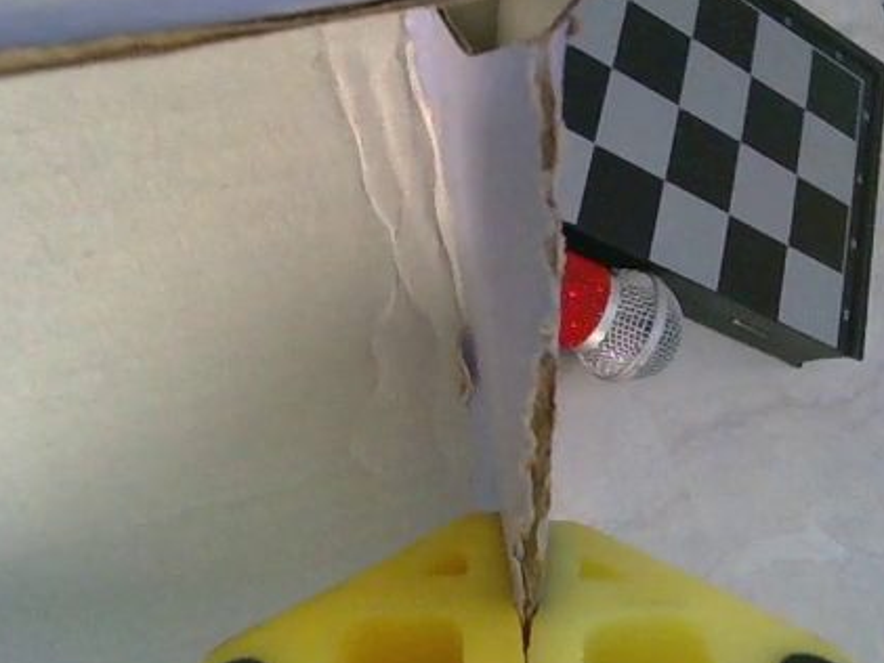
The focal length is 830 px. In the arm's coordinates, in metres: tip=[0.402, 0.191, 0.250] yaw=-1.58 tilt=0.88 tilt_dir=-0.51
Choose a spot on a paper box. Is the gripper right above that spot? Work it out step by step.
Paper box: at (202, 246)
Spot straight below the gripper: (191, 526)
Gap right in the image: about -0.010 m
Gap up in the image: about 0.090 m
Image right, in the arm's axes = (cos(yaw), sin(yaw)) = (cos(-1.58), sin(-1.58)) = (-0.009, -1.000)
Image up, in the arm's axes = (-sin(yaw), cos(yaw)) = (1.000, -0.009)
Move = gap right * image right + gap up * image up = -0.010 * (-0.009, -1.000) + 0.090 * (1.000, -0.009) = (0.090, 0.009) m
Goal = tip + move = (0.402, 0.191) + (0.090, 0.009) = (0.492, 0.200) m
Length of the move = sqrt(0.090^2 + 0.009^2) = 0.090 m
Lined up (within 0.02 m)? 0.090 >= 0.02, so no
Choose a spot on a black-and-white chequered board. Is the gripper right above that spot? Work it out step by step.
Black-and-white chequered board: at (719, 112)
Spot straight below the gripper: (191, 526)
Gap right in the image: about 0.220 m
Gap up in the image: about 0.190 m
Image right, in the arm's axes = (cos(yaw), sin(yaw)) = (cos(-1.58), sin(-1.58)) = (-0.009, -1.000)
Image up, in the arm's axes = (-sin(yaw), cos(yaw)) = (1.000, -0.009)
Move = gap right * image right + gap up * image up = 0.220 * (-0.009, -1.000) + 0.190 * (1.000, -0.009) = (0.188, -0.222) m
Goal = tip + move = (0.402, 0.191) + (0.188, -0.222) = (0.590, -0.031) m
Length of the move = sqrt(0.188^2 + (-0.222)^2) = 0.291 m
Lined up (within 0.02 m)? 0.291 >= 0.02, so no
